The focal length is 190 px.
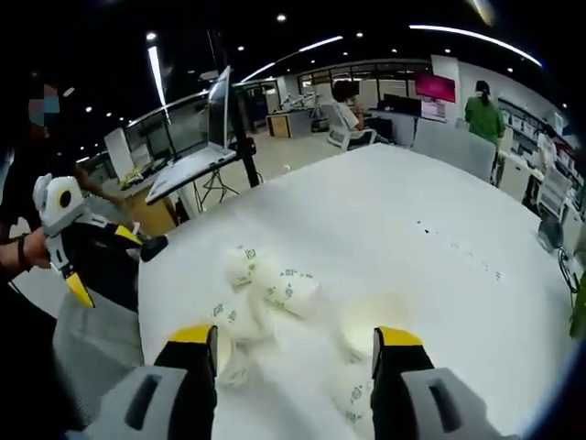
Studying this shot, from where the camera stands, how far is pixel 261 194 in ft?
1.902

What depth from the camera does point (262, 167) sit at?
114.09 inches

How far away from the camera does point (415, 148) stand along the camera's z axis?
0.772 m

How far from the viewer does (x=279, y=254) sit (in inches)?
14.50

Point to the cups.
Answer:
(293, 289)

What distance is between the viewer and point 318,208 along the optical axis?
0.474 metres

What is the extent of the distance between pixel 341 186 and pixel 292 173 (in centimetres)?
21.3

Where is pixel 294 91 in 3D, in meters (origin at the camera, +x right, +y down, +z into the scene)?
(0.019, -4.331, 4.629)

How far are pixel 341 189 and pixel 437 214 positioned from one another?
28.3 cm

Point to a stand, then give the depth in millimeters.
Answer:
(244, 147), 577 millimeters

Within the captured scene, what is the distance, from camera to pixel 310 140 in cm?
394.3

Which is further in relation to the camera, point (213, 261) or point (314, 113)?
point (314, 113)

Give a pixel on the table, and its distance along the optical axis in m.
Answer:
(412,202), 0.442 m

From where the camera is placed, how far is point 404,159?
69.5 centimetres

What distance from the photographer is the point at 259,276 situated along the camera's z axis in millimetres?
260

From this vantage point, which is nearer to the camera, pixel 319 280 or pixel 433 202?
pixel 319 280

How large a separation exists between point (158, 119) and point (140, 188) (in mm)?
4159

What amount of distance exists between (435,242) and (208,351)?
42.1 centimetres

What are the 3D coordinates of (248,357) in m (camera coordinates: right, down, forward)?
(-0.062, 0.167, 0.220)

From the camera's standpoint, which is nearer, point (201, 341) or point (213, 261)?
point (201, 341)
